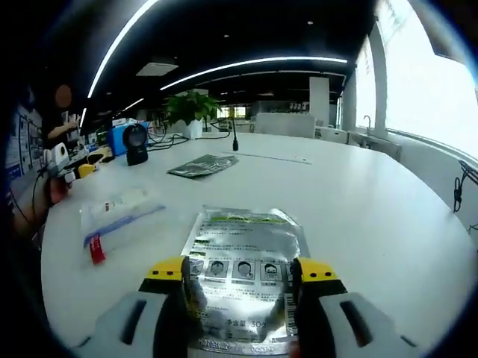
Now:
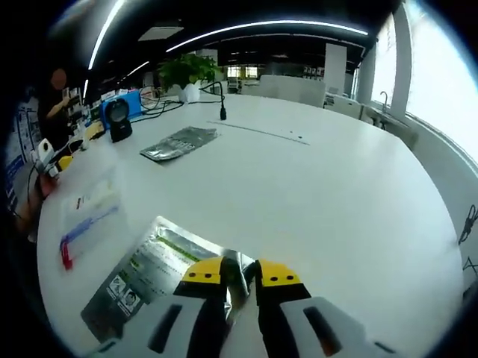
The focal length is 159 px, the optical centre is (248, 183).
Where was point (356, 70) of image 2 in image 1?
[339, 99]
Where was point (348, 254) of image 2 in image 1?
[365, 220]
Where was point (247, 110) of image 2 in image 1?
[252, 144]
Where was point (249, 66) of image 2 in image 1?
[238, 106]
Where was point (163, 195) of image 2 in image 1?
[210, 198]
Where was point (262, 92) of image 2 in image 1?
[258, 130]
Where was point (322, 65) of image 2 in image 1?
[307, 99]
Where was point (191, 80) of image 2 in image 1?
[196, 116]
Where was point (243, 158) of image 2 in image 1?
[267, 174]
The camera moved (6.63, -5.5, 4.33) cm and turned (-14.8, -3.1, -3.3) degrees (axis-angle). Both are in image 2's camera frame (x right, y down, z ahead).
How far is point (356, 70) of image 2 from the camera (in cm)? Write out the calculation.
Same point in image 1: (339, 99)
Lens distortion: too large to triangulate
Depth by eye: about 344.0 cm
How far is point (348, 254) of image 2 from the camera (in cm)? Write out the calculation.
Same point in image 1: (365, 220)
Lens distortion: too large to triangulate
Depth by eye: about 12.3 cm
